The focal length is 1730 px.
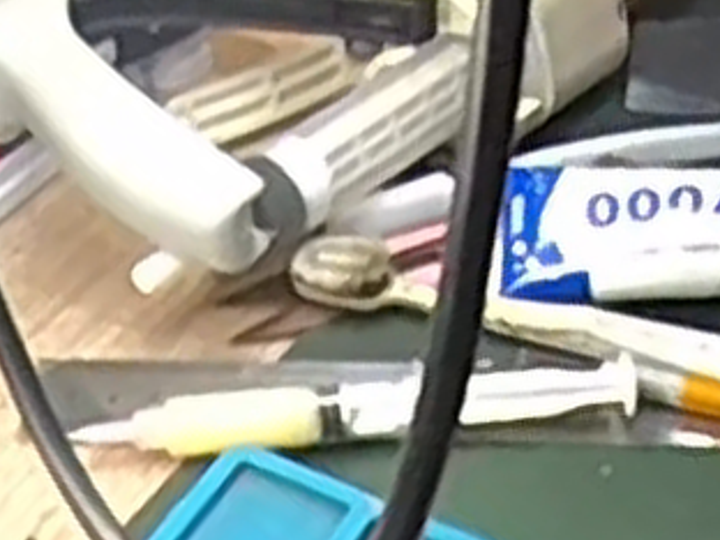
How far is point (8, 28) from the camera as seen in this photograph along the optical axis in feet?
1.46

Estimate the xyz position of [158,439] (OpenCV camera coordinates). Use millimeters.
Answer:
(-48, 40, 410)

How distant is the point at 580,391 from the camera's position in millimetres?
415

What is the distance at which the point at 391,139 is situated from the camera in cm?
46.4

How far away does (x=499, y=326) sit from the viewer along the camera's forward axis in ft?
1.43

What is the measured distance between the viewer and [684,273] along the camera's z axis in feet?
1.43

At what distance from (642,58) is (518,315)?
13.0 cm

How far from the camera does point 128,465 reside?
1.345ft

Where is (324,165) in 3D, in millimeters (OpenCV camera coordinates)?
(-9, -27, 446)

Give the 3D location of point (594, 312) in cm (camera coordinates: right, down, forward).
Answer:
(5.8, 1.0, 43.4)

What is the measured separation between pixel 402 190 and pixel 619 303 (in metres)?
0.07

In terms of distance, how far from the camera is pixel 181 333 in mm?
448

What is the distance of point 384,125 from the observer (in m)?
0.46

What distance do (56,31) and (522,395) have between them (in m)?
0.15

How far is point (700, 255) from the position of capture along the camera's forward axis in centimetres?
43.6

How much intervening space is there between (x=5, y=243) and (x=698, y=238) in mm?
189
